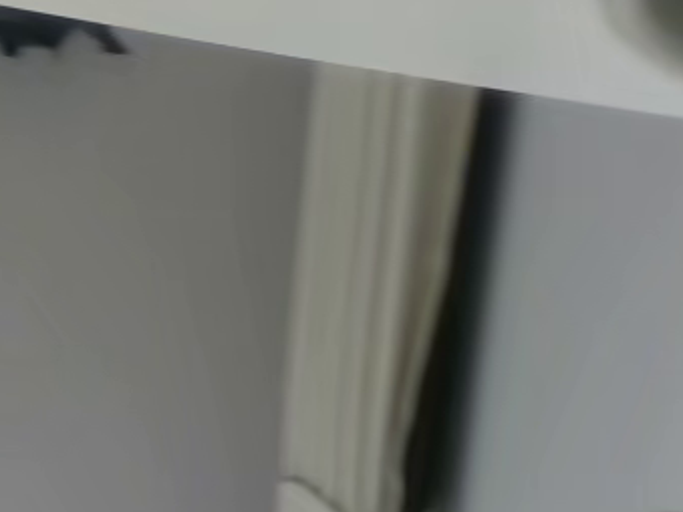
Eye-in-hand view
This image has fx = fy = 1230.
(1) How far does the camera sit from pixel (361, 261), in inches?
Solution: around 45.2 in
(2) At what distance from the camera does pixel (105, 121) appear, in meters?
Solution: around 1.360 m
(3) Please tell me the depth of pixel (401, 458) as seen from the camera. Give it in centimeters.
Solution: around 113.0 cm
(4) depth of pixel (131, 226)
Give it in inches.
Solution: around 53.9 in
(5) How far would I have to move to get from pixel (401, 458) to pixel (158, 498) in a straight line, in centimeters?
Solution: around 37.3 cm
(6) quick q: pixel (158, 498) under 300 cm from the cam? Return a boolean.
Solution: true
